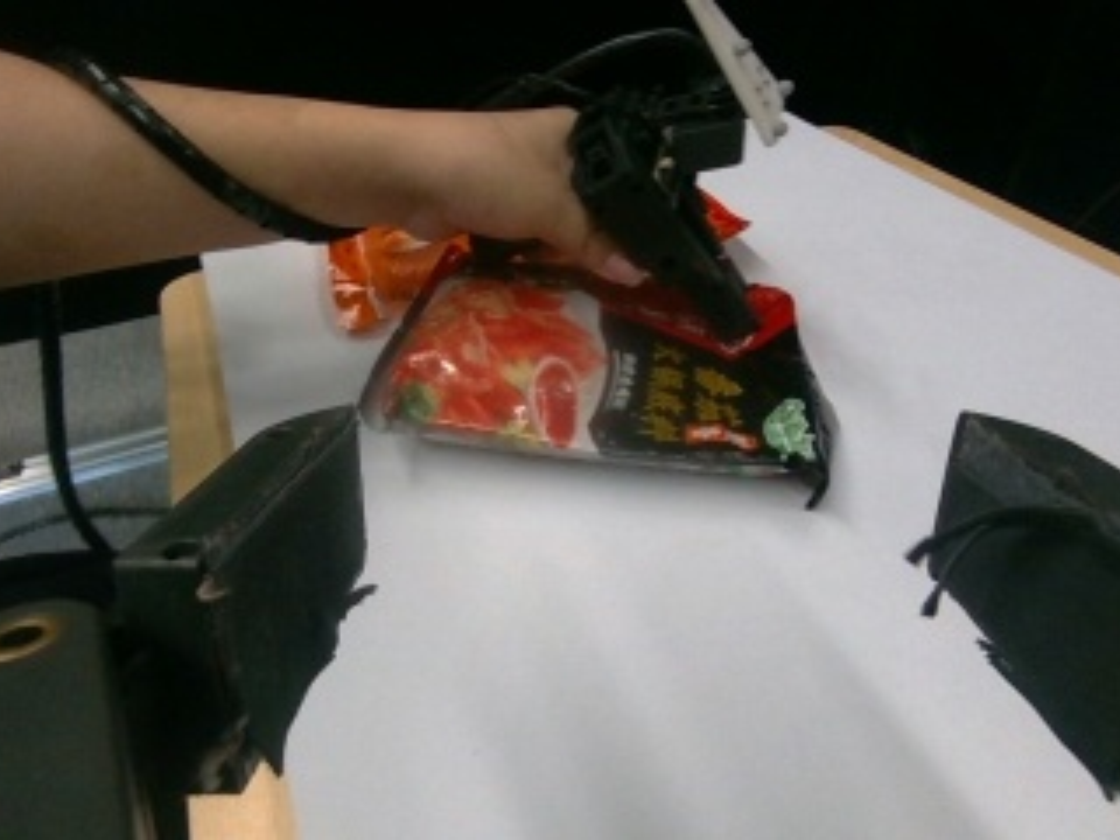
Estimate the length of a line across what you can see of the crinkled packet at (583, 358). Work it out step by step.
Actual size: about 20.5 cm
Endpoints: (399, 326), (827, 402)
Size in pixels = sqrt((827 - 399)^2 + (402 - 326)^2) = 435 px
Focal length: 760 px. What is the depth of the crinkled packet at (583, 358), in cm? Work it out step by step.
Distance = focal length * actual size / size in pixels = 760 * 20.5 / 435 = 35.8 cm
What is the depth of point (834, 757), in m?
0.24
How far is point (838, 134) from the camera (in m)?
0.67
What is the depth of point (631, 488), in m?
0.34
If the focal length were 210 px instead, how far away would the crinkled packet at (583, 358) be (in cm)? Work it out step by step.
Distance = focal length * actual size / size in pixels = 210 * 20.5 / 435 = 9.9 cm
